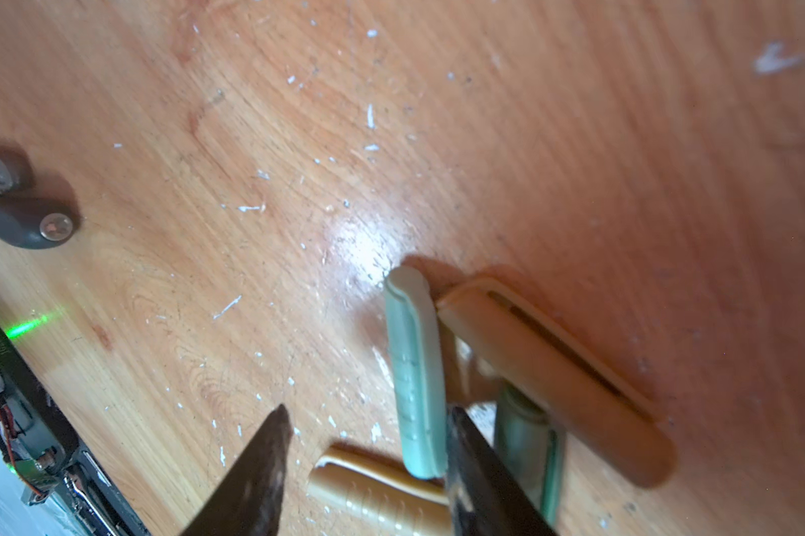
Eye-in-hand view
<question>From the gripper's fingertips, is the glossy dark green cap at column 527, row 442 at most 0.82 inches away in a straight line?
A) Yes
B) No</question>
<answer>B</answer>
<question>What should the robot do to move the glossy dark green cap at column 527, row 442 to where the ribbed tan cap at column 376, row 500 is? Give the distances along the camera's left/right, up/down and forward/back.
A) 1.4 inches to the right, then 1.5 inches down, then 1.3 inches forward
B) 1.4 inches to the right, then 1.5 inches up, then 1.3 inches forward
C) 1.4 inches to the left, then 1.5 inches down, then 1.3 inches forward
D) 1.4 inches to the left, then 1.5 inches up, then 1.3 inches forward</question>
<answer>C</answer>
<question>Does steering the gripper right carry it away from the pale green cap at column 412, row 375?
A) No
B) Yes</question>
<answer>A</answer>
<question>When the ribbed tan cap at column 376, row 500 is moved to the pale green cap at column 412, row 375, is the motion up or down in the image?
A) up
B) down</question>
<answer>A</answer>
